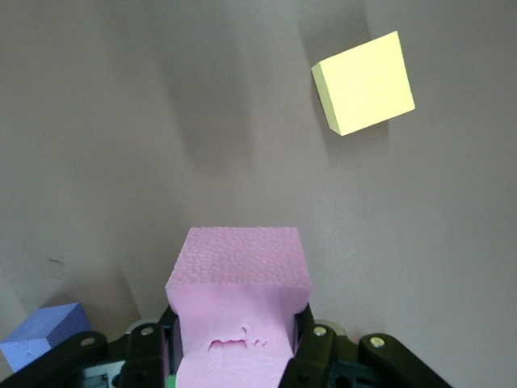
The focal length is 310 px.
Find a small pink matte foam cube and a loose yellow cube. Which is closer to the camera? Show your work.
Small pink matte foam cube: at (241, 279), depth: about 14.1 cm
Loose yellow cube: at (365, 85), depth: about 24.1 cm
Comparison: 14.1 < 24.1
Answer: small pink matte foam cube
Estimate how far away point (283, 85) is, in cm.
30.3
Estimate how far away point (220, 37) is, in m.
0.29
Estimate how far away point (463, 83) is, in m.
0.29
